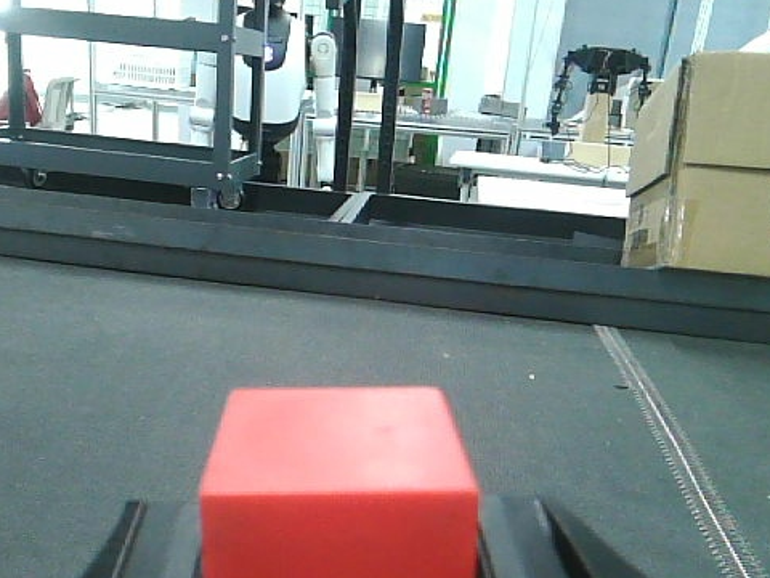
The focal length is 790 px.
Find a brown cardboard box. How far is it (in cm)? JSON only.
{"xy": [732, 156], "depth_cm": 88.8}
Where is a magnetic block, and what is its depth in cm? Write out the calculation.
Position in the image: (340, 572)
Edges: (201, 551), (477, 551)
Span in the image = 477 - 201 = 276 px
True span ≈ 3.3 cm
Depth = focal length * true span / span in the image = 790 * 3.3 / 276 = 9.4 cm
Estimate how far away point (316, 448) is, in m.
0.10
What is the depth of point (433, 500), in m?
0.09
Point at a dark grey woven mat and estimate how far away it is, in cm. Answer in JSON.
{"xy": [10, 379], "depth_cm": 70.9}
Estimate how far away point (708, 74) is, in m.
0.89
